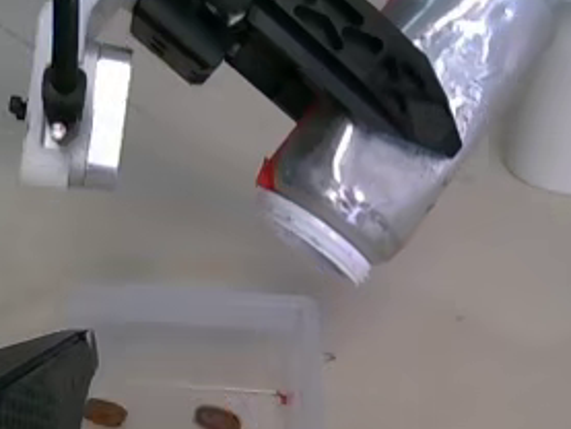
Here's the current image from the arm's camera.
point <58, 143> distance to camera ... 23 centimetres
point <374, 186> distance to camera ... 26 centimetres
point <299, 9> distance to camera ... 24 centimetres
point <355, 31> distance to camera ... 24 centimetres
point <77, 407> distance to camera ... 10 centimetres
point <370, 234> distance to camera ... 26 centimetres
